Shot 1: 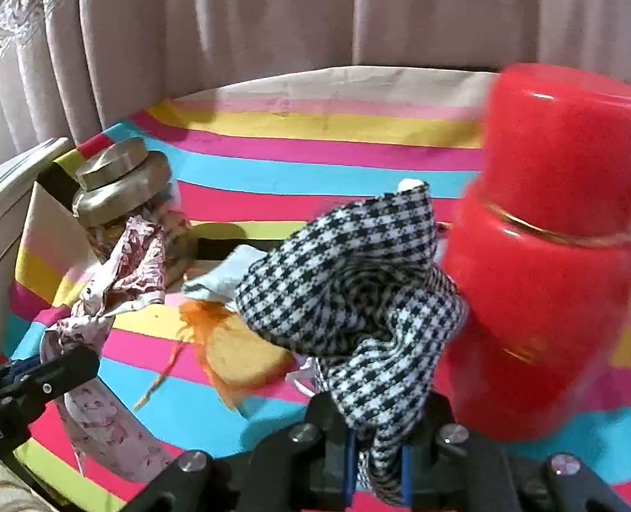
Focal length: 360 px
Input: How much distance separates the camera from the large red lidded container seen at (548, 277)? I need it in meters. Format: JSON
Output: {"answer_m": 0.139}
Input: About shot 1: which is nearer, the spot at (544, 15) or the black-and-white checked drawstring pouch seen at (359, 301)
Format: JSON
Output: {"answer": "black-and-white checked drawstring pouch seen at (359, 301)"}
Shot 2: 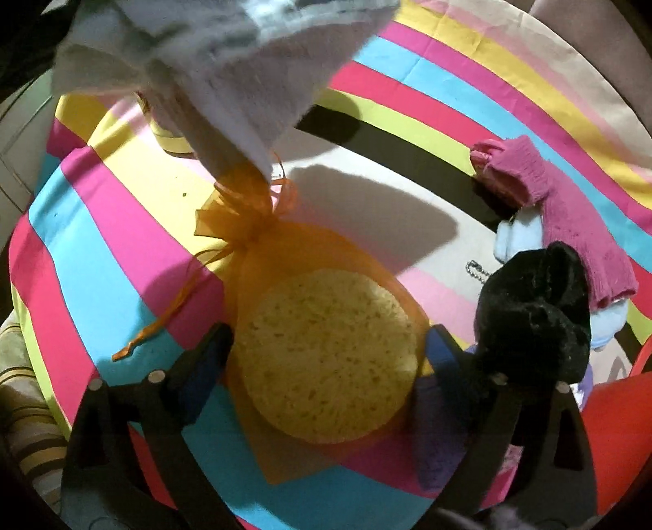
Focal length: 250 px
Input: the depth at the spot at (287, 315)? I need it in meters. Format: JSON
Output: {"answer_m": 0.113}
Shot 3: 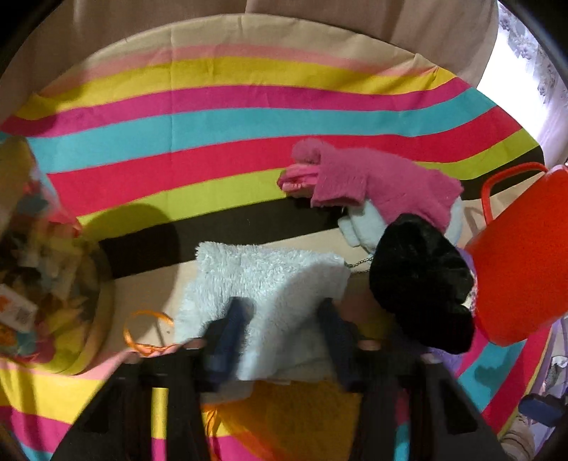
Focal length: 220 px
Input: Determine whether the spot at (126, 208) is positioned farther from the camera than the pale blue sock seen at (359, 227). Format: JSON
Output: {"answer": true}
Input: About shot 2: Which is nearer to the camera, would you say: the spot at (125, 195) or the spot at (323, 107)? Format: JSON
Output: {"answer": "spot at (125, 195)"}
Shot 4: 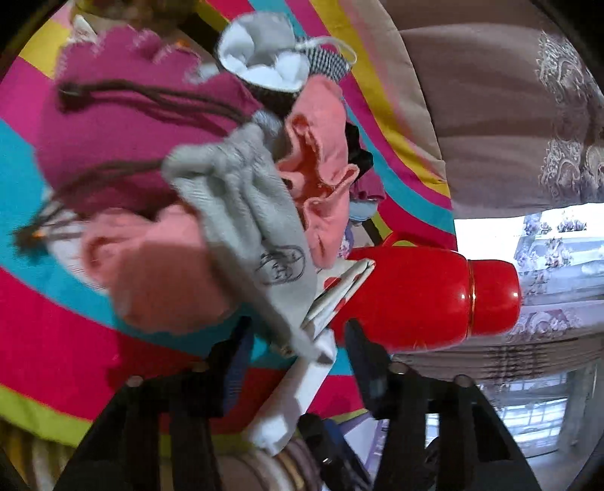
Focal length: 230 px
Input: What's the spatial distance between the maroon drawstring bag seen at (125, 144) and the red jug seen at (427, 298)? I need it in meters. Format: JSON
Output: {"answer_m": 0.248}
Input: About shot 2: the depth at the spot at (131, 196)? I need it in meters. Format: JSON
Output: {"answer_m": 0.148}
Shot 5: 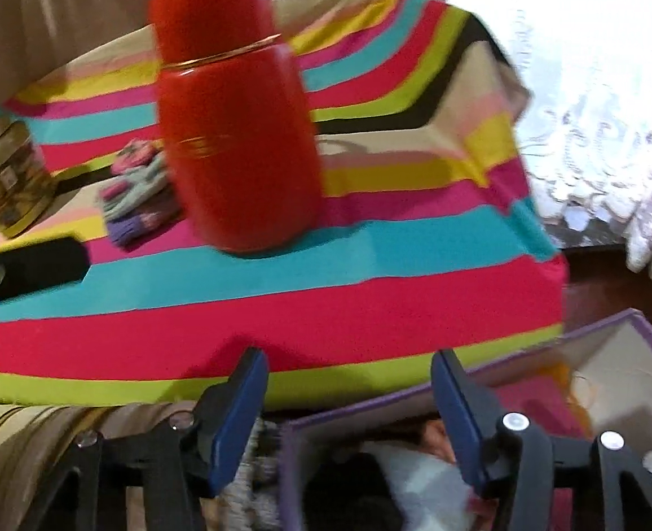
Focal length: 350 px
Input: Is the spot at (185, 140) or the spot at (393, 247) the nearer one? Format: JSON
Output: {"answer": "spot at (185, 140)"}
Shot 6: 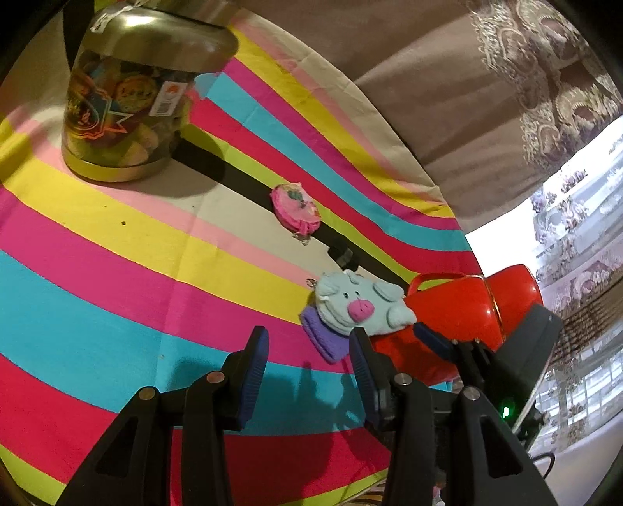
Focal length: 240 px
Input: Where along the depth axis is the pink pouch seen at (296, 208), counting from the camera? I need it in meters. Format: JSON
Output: {"answer_m": 0.289}
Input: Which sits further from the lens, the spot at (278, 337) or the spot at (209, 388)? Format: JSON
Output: {"answer": "spot at (278, 337)"}
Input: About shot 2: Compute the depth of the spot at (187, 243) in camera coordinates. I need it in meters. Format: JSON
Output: {"answer_m": 0.132}
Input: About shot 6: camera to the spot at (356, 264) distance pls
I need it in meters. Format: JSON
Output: {"answer_m": 0.336}
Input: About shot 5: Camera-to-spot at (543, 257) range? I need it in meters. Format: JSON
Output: {"answer_m": 0.272}
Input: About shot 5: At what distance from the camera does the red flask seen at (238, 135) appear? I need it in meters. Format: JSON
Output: {"answer_m": 0.221}
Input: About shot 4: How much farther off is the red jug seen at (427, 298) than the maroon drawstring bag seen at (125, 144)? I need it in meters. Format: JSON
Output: {"answer_m": 0.126}
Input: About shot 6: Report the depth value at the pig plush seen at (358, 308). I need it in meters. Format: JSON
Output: {"answer_m": 0.221}
